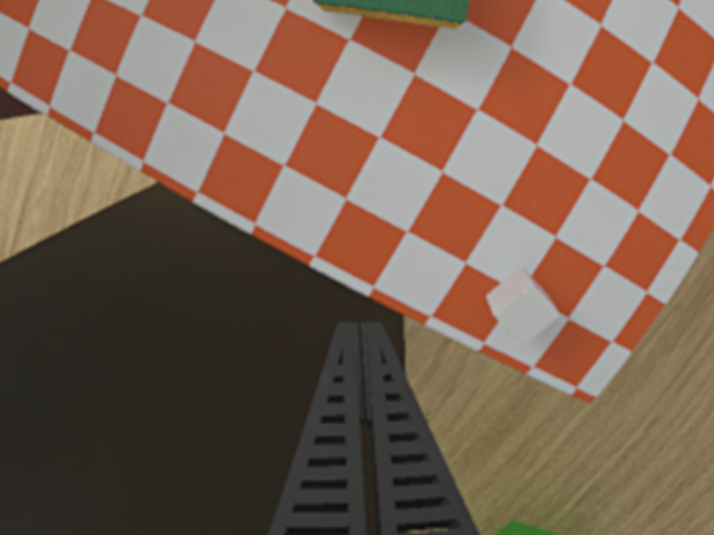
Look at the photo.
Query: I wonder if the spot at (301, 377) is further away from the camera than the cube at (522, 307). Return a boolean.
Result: true
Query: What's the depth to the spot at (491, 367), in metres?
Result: 1.375 metres
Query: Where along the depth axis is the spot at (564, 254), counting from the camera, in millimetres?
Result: 348 millimetres
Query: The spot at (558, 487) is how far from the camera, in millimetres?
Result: 1538 millimetres
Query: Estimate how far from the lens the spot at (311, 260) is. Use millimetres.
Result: 362 millimetres
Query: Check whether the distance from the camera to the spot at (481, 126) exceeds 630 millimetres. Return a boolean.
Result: false
